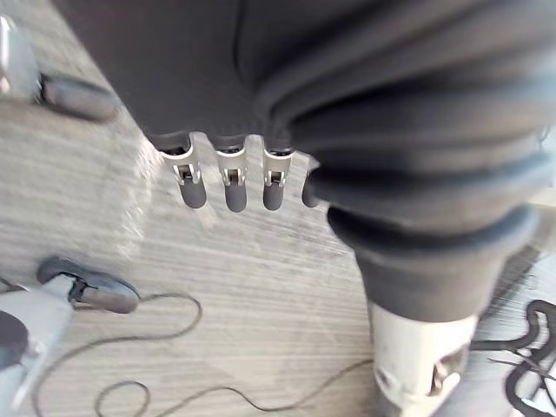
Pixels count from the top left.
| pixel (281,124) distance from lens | 0.07 metres |
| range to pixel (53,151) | 0.51 metres |
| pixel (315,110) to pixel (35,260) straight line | 0.72 metres |
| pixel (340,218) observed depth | 0.07 metres |
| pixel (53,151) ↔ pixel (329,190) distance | 0.65 metres |
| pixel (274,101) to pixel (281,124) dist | 0.01 metres |
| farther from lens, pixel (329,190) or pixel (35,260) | pixel (35,260) |
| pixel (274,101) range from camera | 0.06 metres |
